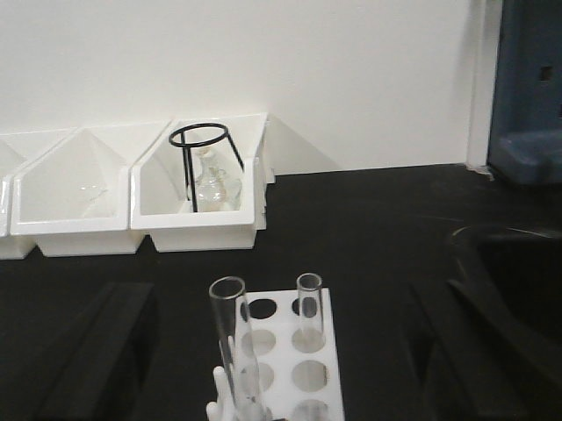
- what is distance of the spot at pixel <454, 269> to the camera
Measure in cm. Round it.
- Its depth is about 49 cm.
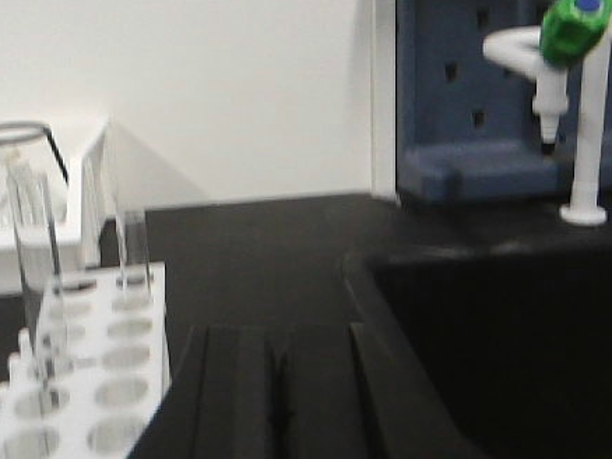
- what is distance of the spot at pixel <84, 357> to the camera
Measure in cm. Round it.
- Its depth is about 33 cm.
